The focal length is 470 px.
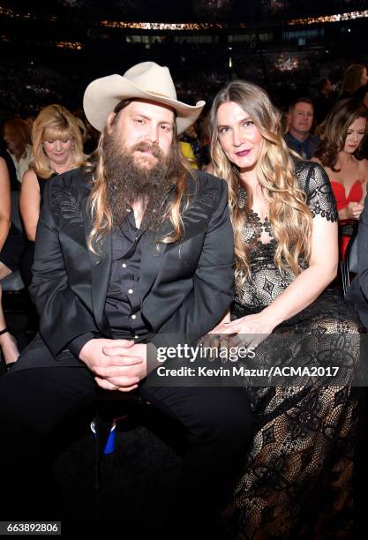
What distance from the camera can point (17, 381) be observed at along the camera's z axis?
1.94 meters

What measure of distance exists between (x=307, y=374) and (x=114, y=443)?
1.34 metres

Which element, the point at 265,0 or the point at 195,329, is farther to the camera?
the point at 265,0

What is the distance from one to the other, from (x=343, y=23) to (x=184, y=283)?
68.9 feet

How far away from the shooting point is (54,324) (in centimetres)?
208

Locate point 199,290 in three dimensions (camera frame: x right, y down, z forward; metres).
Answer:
(0.07, 0.10, 2.20)

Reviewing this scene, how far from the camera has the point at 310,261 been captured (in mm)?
2461

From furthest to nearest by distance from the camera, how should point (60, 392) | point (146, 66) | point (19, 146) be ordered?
point (19, 146), point (146, 66), point (60, 392)

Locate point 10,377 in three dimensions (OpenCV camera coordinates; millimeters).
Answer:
(-724, 447, 1966)

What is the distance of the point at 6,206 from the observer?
3.19m

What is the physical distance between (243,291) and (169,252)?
0.57 m

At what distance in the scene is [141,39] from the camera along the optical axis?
21.6m

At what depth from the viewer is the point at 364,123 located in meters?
3.80

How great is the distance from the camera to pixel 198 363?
2049mm

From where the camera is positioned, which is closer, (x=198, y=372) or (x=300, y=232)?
(x=198, y=372)

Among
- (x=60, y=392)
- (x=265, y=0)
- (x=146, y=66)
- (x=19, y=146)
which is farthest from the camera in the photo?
(x=265, y=0)

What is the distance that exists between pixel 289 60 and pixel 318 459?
20841mm

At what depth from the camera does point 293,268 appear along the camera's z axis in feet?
8.09

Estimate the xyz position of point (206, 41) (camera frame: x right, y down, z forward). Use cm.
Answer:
(105, -1045, 2161)

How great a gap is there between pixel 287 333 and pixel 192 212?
73 centimetres

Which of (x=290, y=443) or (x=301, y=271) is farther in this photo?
(x=301, y=271)

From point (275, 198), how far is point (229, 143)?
15.7 inches

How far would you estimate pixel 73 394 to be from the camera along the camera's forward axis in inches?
78.4
